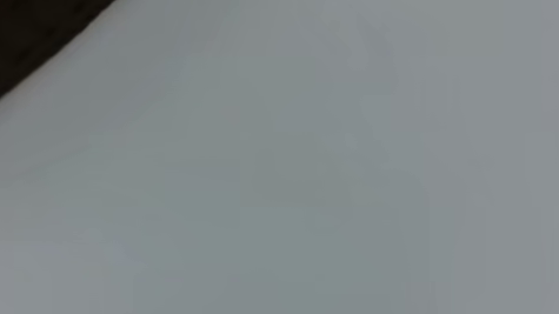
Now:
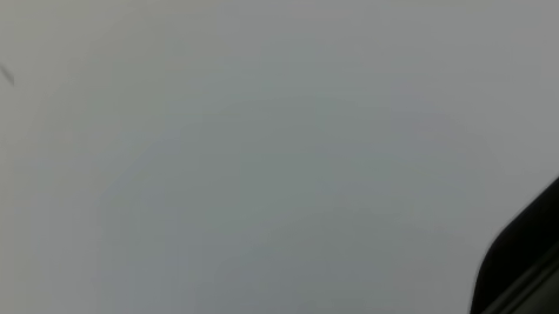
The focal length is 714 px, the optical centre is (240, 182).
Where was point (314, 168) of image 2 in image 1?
out of view
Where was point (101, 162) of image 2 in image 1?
out of view
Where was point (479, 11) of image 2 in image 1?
out of view
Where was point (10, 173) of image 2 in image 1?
out of view
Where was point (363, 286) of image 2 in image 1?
out of view
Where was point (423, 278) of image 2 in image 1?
out of view
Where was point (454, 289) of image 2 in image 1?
out of view
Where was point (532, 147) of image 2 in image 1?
out of view
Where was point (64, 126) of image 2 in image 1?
out of view
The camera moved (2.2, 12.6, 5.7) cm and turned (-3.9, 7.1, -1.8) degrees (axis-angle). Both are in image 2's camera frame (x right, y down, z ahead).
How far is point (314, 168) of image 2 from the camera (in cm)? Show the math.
In image 1: out of view, so can't triangulate
Depth by eye ≈ 29.5 cm
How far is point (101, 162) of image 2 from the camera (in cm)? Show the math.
In image 1: out of view, so can't triangulate
Depth by eye ≈ 30.1 cm
